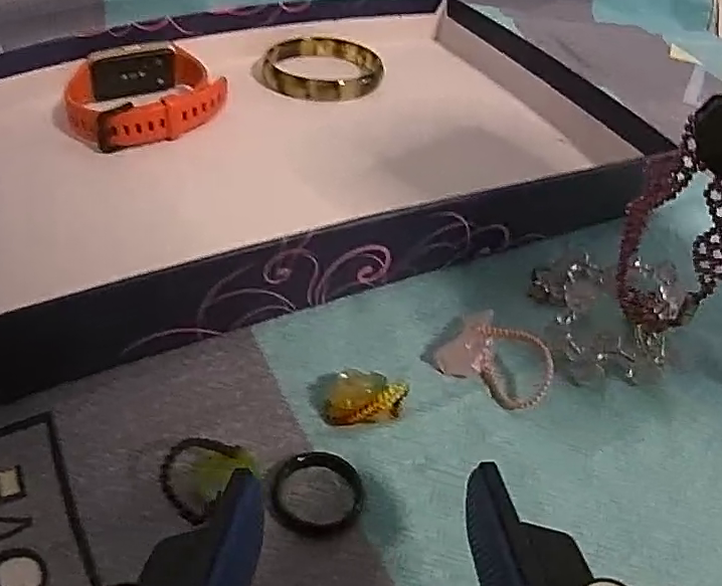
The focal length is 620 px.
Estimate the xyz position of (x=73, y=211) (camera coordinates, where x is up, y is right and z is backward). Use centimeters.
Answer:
(3.1, -10.5, -20.8)

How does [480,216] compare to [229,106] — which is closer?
[480,216]

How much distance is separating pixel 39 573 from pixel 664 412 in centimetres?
18.1

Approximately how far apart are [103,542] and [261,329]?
78 millimetres

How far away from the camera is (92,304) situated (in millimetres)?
144

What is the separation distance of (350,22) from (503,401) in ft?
0.803

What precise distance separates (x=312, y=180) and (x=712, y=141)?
0.149 m

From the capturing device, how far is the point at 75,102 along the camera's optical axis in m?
0.232

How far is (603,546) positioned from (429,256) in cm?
10.4

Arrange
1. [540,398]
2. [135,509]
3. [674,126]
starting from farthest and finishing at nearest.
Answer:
[674,126], [540,398], [135,509]

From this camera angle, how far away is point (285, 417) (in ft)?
0.527

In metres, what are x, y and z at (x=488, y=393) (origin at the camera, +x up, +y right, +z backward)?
(-0.029, 0.037, -0.174)

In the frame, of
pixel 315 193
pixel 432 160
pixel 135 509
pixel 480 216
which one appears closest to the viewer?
pixel 135 509

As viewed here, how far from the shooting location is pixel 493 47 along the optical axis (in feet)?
1.061

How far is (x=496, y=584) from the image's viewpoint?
0.284 ft

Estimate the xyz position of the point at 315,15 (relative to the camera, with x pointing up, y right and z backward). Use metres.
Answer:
(0.152, -0.025, -0.314)

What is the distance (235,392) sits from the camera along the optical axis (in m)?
0.164

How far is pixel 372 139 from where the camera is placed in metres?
0.261

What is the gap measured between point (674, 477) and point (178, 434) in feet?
0.457

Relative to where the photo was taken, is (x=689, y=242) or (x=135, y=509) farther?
(x=689, y=242)

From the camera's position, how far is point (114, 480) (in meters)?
0.140

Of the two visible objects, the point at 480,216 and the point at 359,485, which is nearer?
the point at 359,485

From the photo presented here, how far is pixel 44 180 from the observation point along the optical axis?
0.721ft
